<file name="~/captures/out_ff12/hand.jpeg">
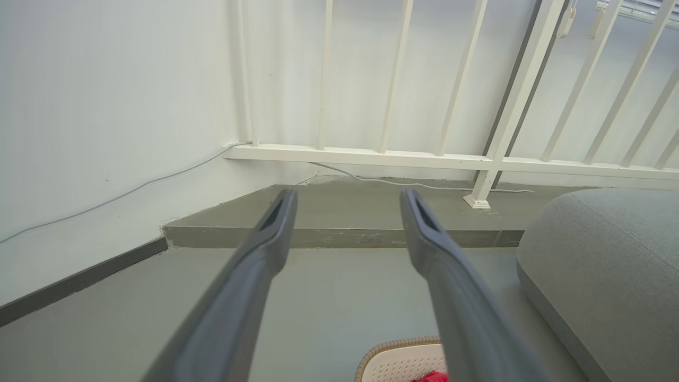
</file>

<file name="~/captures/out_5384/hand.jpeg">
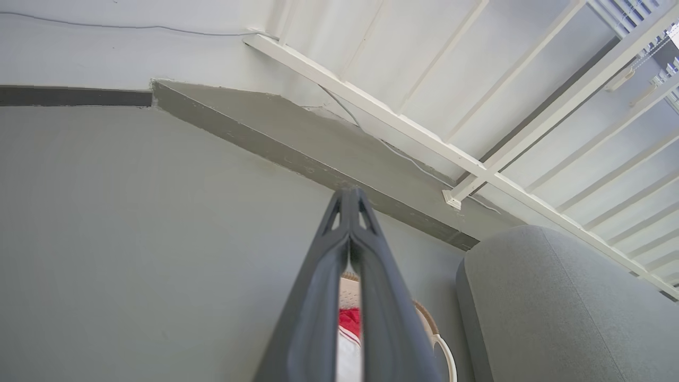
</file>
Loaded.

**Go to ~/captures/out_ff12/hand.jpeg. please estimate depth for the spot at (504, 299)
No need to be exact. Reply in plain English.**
Depth: 0.64 m.

